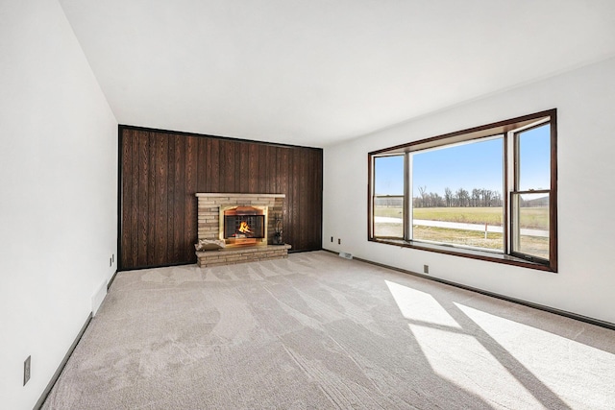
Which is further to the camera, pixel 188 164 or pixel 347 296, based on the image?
pixel 188 164

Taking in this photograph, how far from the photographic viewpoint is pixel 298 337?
240 centimetres

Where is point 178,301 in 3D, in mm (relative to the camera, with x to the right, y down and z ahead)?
(-1567, 1165, 3283)

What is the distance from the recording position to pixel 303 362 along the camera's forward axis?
2.03 metres

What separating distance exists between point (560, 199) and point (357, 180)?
3.27m

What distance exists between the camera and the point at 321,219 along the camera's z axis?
679 centimetres

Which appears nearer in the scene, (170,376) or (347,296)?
(170,376)

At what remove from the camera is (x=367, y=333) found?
8.12 feet

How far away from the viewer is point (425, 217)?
4773mm

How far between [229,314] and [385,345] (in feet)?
5.30

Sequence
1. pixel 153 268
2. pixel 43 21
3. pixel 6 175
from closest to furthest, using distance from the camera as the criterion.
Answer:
pixel 6 175 < pixel 43 21 < pixel 153 268

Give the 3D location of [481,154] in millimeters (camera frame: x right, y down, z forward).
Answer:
(2599, -759, 4035)

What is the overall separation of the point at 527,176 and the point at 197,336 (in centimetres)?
421

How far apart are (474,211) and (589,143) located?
5.23ft

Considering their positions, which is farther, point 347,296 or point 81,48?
point 347,296

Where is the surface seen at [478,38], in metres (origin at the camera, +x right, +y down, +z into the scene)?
(1.41, -1.38, 2.24)

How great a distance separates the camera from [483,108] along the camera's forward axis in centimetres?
357

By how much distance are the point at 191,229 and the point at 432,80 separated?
15.3ft

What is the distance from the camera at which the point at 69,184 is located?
6.98 ft

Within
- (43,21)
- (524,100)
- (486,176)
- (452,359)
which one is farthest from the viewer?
(486,176)

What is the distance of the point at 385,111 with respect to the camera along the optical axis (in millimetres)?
4020

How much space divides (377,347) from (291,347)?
2.32 feet

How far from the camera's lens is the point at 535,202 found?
3309 mm
